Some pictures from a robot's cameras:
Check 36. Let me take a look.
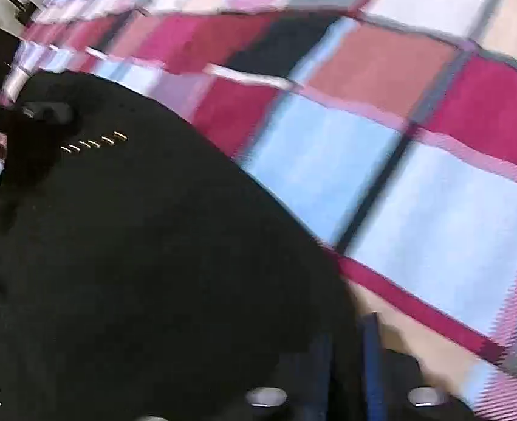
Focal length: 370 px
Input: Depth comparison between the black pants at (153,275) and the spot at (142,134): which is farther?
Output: the spot at (142,134)
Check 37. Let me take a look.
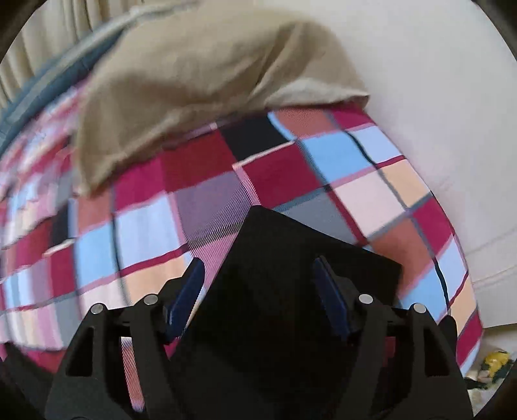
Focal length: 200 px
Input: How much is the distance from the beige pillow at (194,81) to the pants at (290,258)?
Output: around 211 millimetres
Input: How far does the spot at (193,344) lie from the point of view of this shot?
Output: around 118 millimetres
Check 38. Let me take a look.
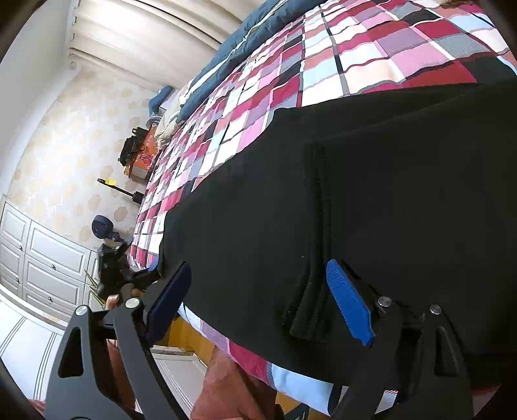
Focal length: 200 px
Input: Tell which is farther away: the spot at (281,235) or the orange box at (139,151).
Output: the orange box at (139,151)
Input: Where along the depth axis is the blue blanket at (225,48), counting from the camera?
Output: around 766 millimetres
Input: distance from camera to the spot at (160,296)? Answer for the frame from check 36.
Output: around 157 millimetres
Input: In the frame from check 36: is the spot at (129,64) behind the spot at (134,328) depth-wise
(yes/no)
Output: yes
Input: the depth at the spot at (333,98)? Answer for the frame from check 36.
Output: around 168 millimetres
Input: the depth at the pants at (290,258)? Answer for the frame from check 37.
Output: around 154 millimetres
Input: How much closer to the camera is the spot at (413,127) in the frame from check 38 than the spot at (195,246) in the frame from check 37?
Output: 60 millimetres
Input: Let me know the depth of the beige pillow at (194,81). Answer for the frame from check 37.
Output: around 183 millimetres
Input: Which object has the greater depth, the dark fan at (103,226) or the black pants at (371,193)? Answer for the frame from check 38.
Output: the dark fan
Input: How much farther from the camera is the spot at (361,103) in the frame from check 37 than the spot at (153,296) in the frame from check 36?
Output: 90 millimetres
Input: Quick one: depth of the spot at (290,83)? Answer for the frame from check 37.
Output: around 223 millimetres
